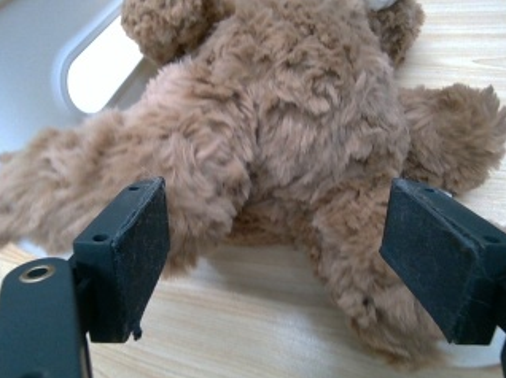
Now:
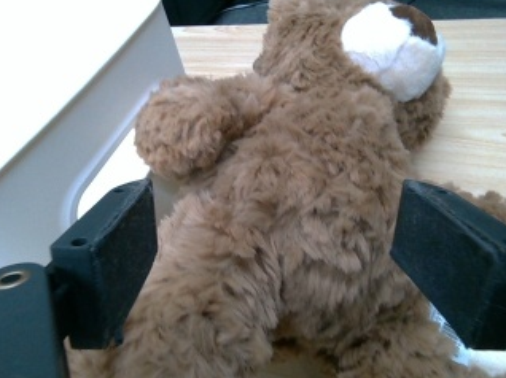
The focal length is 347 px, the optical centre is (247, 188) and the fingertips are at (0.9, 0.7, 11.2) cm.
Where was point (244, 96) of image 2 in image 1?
out of view
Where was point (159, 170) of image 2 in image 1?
[145, 41]
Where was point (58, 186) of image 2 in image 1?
[49, 44]
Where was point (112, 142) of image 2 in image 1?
[101, 18]
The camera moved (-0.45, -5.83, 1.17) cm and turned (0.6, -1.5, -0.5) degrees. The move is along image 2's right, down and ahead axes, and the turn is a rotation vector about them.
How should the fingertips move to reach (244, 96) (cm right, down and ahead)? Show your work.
In image 1: out of view, so can't triangulate
Depth by eye ≈ 17.3 cm
Right of the camera = (x − centre x) × depth ÷ focal length = (244 − 247) × 17.3 ÷ 347 = -0.1 cm
Down from the camera = (y − centre y) × depth ÷ focal length = (96 − 188) × 17.3 ÷ 347 = -4.6 cm
Offset = (right, down, depth) − fingertips = (-0.1, -4.6, 17.3) − (0.9, 0.7, 11.2) = (-1.0, -5.3, 6.1) cm
Between the fingers? no
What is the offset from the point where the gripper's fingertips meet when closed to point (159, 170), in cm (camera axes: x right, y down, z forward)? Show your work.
In image 1: (145, 41)
Lens distortion: small
With the camera's turn undone = (145, 41) rotated by (-0.6, 1.5, 0.5) degrees = (156, 45)
Shift in y = 45 − 170 = -125 px
Pixels from centre = 45 − 188 = -143 px
Depth = (focal length × move down − pixels from centre × move ahead) ÷ shift = (347 × (-5.83) − (-143) × 1.17) ÷ (-125) = (-2023.01 − (-167.31)) ÷ (-125) = -1855.7 ÷ (-125) = 14.8 cm
Right of the camera = (x − centre x) × depth ÷ focal length = (159 − 247) × 14.8 ÷ 347 = -3.8 cm
Down from the camera = (y − centre y) × depth ÷ focal length = (170 − 188) × 14.8 ÷ 347 = -0.8 cm
Offset = (right, down, depth) − fingertips = (-3.8, -0.8, 14.8) − (0.9, 0.7, 11.2) = (-4.7, -1.5, 3.6) cm
Between the fingers? no
